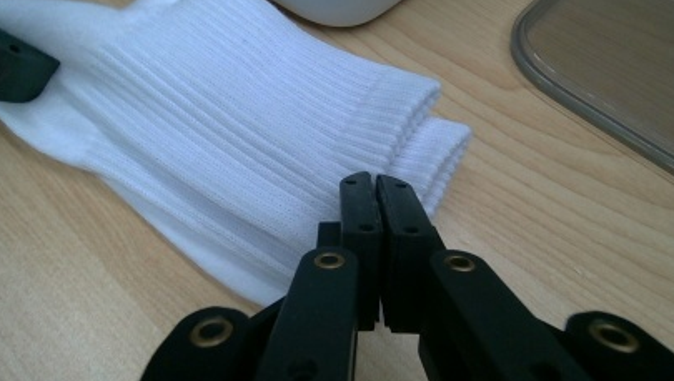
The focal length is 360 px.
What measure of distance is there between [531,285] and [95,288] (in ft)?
0.45

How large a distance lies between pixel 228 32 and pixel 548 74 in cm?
14.5

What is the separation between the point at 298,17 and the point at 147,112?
0.09m

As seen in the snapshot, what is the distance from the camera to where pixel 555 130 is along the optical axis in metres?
0.15

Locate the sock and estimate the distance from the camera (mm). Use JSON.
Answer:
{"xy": [232, 135], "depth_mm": 111}

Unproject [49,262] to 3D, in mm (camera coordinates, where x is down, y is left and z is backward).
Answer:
(21, 86, -107)

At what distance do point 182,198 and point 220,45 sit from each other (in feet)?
0.22

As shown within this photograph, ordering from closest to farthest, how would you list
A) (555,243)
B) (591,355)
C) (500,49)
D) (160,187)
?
1. (591,355)
2. (160,187)
3. (555,243)
4. (500,49)

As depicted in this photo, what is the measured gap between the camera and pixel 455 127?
0.407 feet

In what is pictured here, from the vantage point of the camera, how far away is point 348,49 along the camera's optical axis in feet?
0.54

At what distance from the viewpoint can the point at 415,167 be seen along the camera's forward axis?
0.371 feet

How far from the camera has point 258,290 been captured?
0.304ft

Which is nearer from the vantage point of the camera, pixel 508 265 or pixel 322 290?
pixel 322 290

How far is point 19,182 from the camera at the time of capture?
0.12m

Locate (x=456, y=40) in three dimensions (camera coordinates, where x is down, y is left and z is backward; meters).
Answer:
(-0.073, -0.059, -0.175)

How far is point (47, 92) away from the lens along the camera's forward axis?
130mm

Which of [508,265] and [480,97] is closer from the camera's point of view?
[508,265]

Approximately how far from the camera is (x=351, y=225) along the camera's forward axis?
0.250 feet
